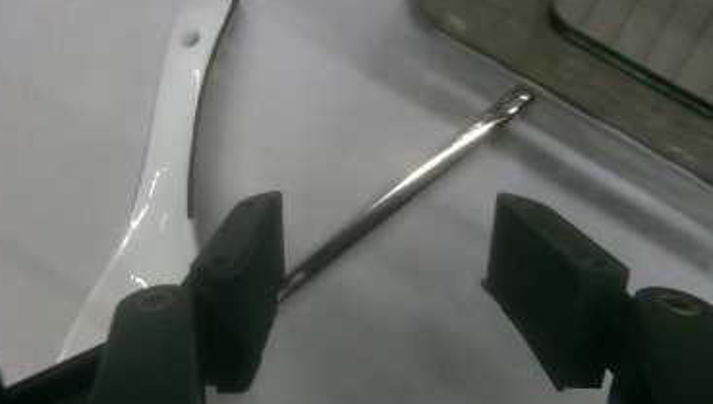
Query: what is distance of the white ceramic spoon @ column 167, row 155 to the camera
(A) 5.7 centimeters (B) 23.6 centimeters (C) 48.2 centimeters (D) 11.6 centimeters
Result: (D) 11.6 centimeters
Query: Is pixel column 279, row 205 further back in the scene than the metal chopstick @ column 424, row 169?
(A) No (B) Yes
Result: (A) No
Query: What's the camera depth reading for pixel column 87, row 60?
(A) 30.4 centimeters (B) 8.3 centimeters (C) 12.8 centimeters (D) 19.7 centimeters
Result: (C) 12.8 centimeters
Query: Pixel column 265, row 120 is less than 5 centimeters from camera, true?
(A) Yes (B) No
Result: (B) No
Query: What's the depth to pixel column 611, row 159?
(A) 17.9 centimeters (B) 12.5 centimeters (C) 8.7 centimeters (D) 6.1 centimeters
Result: (B) 12.5 centimeters
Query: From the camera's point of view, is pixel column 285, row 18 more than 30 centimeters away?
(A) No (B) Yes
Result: (A) No
